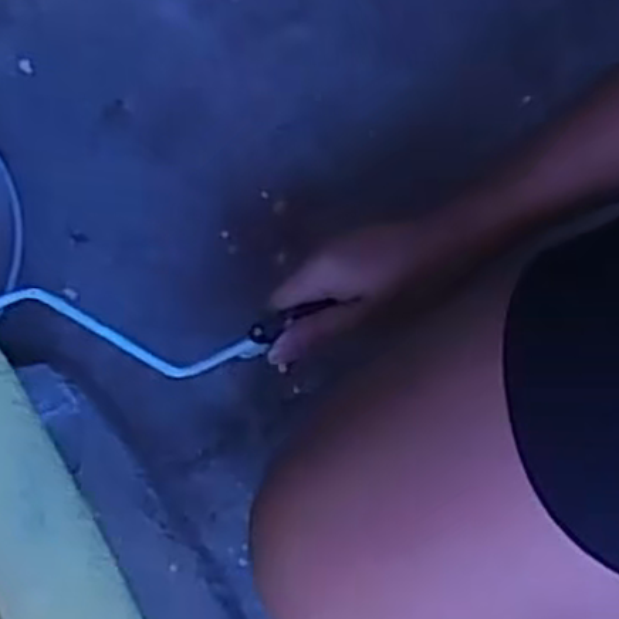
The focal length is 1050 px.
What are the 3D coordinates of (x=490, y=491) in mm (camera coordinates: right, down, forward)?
(77, 77, 450)

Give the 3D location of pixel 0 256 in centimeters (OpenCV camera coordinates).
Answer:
(-22.4, -4.0, 78.5)

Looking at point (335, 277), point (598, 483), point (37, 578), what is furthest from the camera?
point (335, 277)

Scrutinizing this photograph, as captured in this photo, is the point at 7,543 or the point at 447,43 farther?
the point at 447,43

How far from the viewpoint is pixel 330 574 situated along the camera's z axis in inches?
18.58

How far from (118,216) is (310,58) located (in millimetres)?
186

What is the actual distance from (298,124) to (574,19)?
0.749 feet

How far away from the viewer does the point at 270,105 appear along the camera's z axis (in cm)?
79.1

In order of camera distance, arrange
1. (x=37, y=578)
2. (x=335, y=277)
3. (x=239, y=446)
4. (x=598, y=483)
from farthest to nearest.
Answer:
(x=239, y=446) > (x=335, y=277) > (x=37, y=578) > (x=598, y=483)

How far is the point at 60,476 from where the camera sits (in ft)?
1.806

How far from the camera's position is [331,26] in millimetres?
786

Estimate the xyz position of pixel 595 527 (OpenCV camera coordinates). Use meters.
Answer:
(0.120, 0.090, 0.440)

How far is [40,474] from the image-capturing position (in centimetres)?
54.4

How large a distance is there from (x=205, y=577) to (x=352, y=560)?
31.2 centimetres

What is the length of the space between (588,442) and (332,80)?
0.425 meters

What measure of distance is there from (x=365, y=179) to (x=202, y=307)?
15.4 cm

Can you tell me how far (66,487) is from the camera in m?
0.548

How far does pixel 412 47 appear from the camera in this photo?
2.586 feet

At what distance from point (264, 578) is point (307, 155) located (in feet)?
1.221

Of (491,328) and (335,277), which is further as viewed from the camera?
(335,277)

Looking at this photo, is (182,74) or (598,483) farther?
(182,74)

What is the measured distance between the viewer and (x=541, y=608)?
0.463 m

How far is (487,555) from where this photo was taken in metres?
0.455
